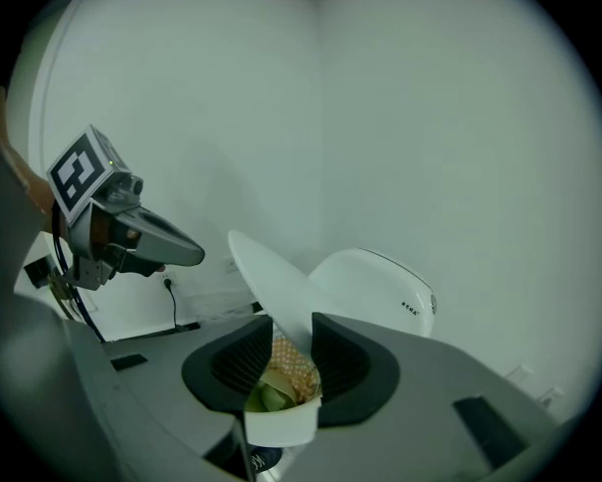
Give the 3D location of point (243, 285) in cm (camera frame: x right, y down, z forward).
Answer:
(-31.8, 24.5, 77.4)

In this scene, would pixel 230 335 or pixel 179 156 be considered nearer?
pixel 230 335

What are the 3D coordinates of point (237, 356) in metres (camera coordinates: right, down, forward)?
(-0.033, 0.061, 0.064)

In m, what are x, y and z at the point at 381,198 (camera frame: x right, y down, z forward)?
(0.333, -0.175, 0.565)

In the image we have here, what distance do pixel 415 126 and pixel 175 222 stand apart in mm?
973

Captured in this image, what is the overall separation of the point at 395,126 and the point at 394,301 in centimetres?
58.6

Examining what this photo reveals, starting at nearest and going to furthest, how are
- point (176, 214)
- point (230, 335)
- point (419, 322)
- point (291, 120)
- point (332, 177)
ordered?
point (230, 335) < point (419, 322) < point (176, 214) < point (291, 120) < point (332, 177)

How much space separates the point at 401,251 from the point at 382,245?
0.088 m

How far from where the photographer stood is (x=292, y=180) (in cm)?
72.5

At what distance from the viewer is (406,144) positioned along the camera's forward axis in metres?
0.415

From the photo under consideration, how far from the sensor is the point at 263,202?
2.266 feet

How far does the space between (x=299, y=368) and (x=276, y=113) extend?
1.005 m

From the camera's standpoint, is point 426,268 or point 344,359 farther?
point 426,268

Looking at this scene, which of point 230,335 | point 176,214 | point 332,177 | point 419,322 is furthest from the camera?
point 332,177

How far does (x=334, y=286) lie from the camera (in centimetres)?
43.5

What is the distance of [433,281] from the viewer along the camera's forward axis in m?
0.436

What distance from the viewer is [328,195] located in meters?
0.819

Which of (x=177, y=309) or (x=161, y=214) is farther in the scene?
(x=177, y=309)

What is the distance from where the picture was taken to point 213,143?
475 mm

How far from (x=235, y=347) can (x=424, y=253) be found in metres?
0.623

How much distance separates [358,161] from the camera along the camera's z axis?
607 millimetres

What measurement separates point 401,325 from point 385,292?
0.085m

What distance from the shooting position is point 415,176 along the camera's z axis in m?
0.427
